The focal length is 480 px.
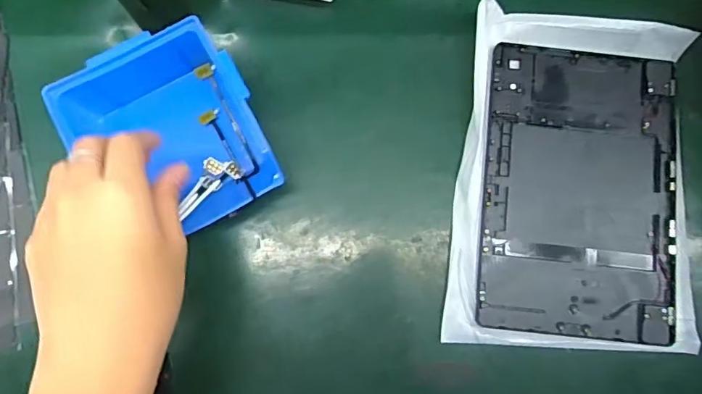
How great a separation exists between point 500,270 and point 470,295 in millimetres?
32

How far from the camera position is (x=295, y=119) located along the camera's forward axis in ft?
1.333

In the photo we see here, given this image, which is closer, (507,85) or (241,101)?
(241,101)

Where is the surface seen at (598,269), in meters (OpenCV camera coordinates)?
(0.195, 0.057, 0.382)

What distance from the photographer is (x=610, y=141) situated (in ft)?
1.320

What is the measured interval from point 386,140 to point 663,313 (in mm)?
254

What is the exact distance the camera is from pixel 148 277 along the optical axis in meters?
0.259

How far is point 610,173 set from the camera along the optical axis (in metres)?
0.401

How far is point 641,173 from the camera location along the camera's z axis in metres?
0.399

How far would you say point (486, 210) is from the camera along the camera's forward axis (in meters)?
0.394

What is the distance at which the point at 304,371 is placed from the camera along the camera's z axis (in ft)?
1.243

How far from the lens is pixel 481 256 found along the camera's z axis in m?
0.386

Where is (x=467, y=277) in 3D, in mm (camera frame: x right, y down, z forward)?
(92, 64, 384)

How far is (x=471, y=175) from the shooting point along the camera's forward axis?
383 mm

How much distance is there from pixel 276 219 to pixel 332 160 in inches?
2.63

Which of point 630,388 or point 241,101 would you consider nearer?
point 241,101

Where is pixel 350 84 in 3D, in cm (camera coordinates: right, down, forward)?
(0.0, -9.7, 41.6)

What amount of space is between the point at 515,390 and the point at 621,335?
9.2 cm

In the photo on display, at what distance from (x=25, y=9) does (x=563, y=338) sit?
51.8 centimetres

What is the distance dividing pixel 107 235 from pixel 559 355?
0.330 m

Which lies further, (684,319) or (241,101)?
(684,319)
